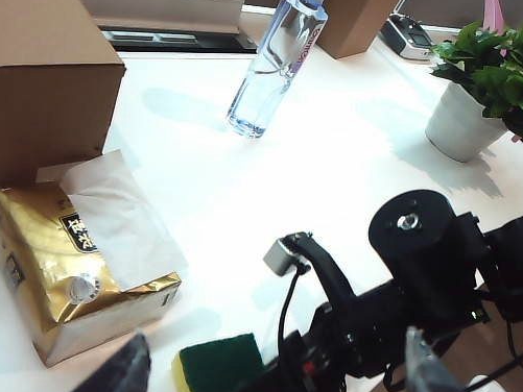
(1) Would the hand remain short of the tissue pack following a 12 centimeters forward move along its axis?
[A] Yes
[B] No
Solution: [A]
(2) Up or down from the gripper's aim in the wrist cam: how far to the sponge?
[A] up 25.5 centimeters
[B] down 25.5 centimeters
Solution: [B]
(3) Please estimate how far the sponge lies ahead of the gripper tips along its pointing axis.
[A] 19.0 centimeters
[B] 11.9 centimeters
[C] 48.6 centimeters
[D] 30.4 centimeters
Solution: [A]
